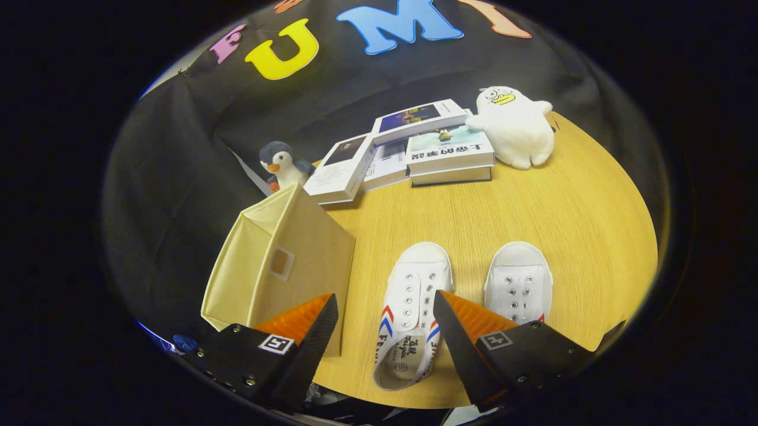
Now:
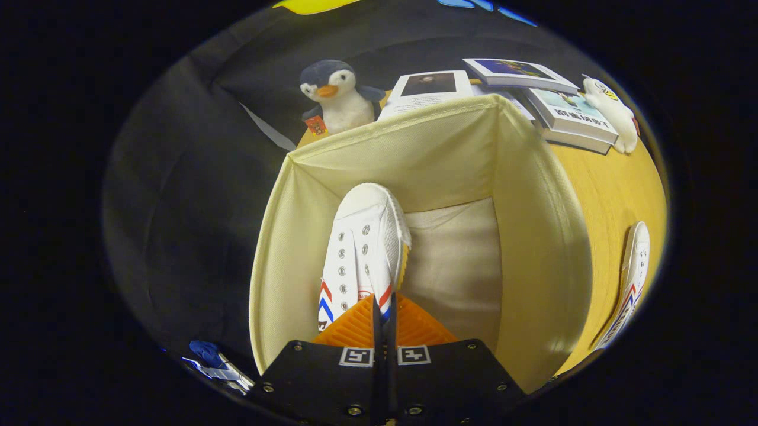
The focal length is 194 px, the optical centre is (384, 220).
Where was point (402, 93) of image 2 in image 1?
[325, 163]
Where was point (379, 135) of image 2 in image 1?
[267, 205]
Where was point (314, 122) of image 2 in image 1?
[273, 186]
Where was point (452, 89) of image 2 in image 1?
[352, 156]
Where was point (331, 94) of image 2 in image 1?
[276, 170]
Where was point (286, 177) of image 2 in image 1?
[239, 222]
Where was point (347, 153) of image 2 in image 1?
[260, 213]
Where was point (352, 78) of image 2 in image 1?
[288, 157]
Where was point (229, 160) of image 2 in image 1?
[225, 204]
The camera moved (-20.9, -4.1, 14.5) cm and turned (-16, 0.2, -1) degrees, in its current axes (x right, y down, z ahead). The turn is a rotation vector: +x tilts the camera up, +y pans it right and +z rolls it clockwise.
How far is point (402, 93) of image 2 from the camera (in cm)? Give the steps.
In image 1: (325, 163)
Lens distortion: too large to triangulate
Depth ~ 31.5 cm
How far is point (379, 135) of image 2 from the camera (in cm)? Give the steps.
In image 1: (267, 205)
Lens distortion: too large to triangulate
Depth ~ 14.0 cm
